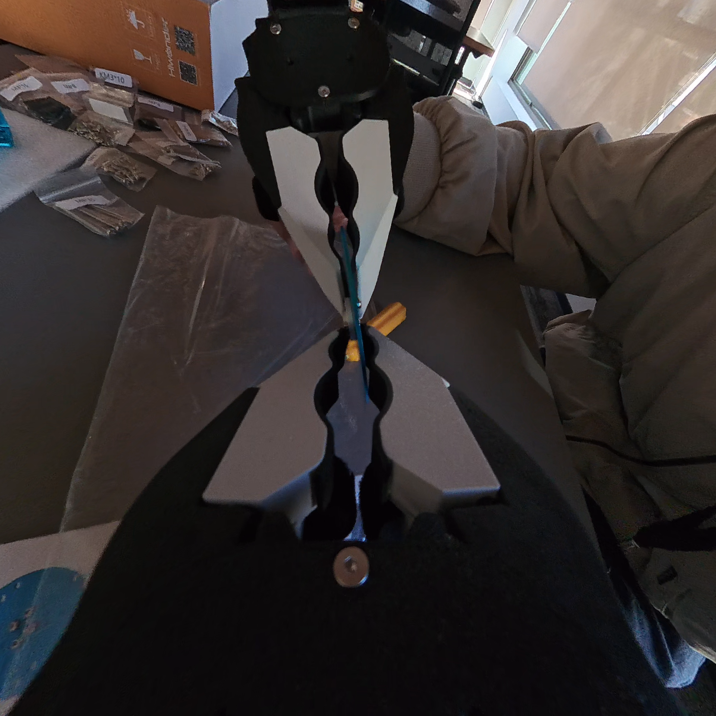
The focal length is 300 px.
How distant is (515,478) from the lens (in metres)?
0.068

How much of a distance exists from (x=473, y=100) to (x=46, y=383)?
5744 millimetres

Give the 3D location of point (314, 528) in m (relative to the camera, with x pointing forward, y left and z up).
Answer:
(0.155, 0.022, -0.088)

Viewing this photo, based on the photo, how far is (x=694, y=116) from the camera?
1.746 m

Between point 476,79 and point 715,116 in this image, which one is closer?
point 715,116

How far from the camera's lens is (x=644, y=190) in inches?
11.85

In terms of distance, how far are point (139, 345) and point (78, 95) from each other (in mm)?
267

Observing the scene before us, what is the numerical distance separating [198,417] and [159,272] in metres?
0.112

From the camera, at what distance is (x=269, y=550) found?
52mm

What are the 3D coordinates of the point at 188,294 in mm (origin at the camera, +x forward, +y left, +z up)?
(206, 117, 44)

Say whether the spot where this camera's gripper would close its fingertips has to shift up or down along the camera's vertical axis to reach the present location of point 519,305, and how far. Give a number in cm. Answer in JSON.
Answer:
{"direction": "up", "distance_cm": 4.4}

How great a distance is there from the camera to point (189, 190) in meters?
0.263

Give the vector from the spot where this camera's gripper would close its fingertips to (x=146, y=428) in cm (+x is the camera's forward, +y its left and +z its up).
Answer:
(0.3, 10.9, -5.1)

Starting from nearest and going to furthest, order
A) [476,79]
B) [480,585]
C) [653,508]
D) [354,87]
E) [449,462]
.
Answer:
1. [480,585]
2. [449,462]
3. [354,87]
4. [653,508]
5. [476,79]

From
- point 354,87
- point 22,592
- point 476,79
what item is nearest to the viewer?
point 22,592

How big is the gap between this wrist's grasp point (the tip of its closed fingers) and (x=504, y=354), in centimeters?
19.0

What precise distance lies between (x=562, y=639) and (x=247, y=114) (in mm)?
214

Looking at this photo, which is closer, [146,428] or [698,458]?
[146,428]

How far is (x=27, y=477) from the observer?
131mm

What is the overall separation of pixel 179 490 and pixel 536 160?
44.7 cm

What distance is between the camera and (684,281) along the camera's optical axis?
0.291 meters

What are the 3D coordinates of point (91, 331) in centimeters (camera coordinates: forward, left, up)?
(17.2, 15.3, 1.5)

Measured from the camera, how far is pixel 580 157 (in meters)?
0.326

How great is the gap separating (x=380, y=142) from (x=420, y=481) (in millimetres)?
162

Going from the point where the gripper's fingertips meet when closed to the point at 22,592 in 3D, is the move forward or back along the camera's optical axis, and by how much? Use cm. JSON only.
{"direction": "back", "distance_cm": 4.0}

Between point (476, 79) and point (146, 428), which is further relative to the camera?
point (476, 79)

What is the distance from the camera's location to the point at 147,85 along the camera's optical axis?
314 millimetres
